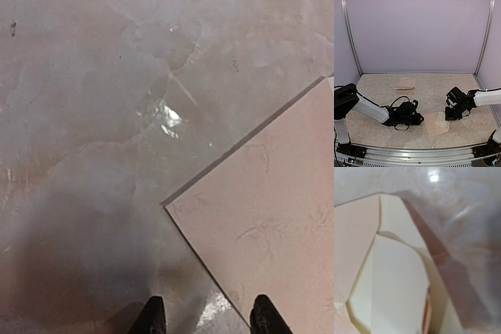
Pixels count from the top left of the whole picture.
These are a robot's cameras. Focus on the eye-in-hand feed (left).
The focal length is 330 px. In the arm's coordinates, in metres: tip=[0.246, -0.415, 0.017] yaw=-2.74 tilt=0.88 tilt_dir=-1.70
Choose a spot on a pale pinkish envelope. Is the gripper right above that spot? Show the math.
Pale pinkish envelope: at (279, 219)
Spot straight below the gripper: (192, 303)
Error right in the image ≈ 0.038 m
Error up in the image ≈ 0.028 m
Image right, in the arm's axes = (cos(yaw), sin(yaw)) = (cos(-2.74), sin(-2.74)) = (-0.920, -0.391)
Image up, in the arm's axes = (-sin(yaw), cos(yaw)) = (0.391, -0.920)
Move = error right × image right + error up × image up = 0.038 × (-0.920, -0.391) + 0.028 × (0.391, -0.920) = (-0.024, -0.041) m
New position = tip + move = (0.246, -0.415) + (-0.024, -0.041) = (0.222, -0.456) m
Length of the move = √((-0.024)² + (-0.041)²) = 0.048 m
Lined up (within 0.02 m)? 0.048 ≥ 0.02, so no
